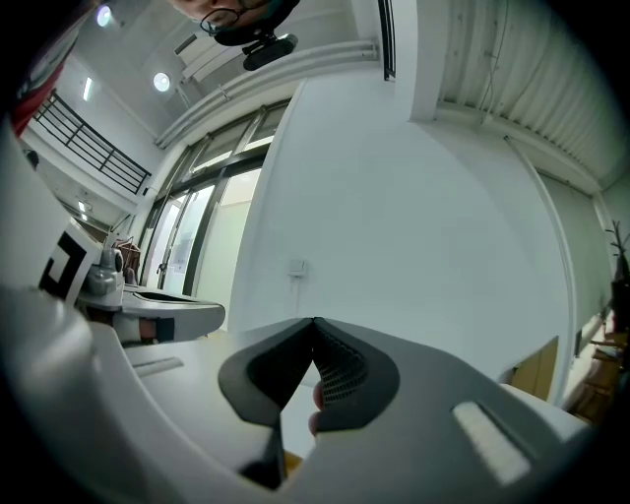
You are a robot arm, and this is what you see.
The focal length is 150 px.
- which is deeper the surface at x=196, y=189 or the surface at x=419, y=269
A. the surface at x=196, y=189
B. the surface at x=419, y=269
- A.
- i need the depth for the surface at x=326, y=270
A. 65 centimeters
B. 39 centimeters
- A.
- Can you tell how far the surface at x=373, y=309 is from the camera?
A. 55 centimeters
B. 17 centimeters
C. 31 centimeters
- A.
